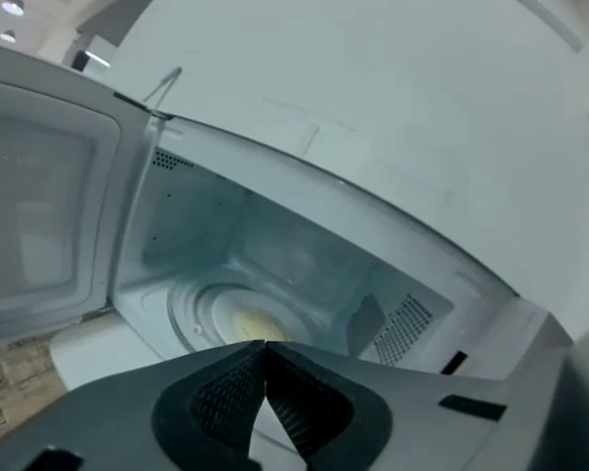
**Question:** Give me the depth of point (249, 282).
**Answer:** Maybe 37.0 cm.

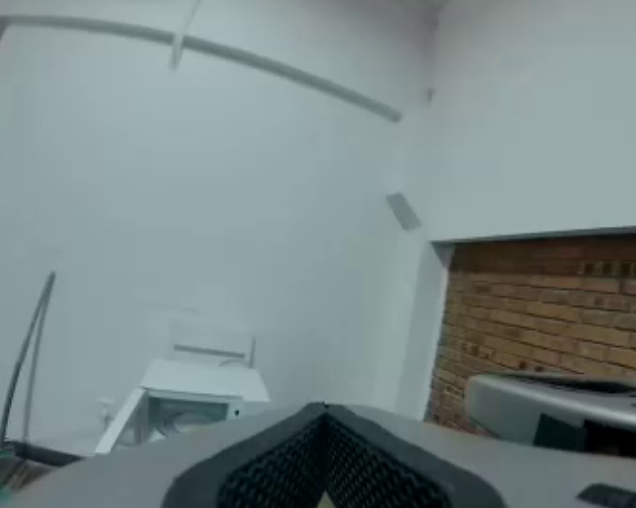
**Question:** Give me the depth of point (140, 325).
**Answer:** Maybe 108.9 cm.

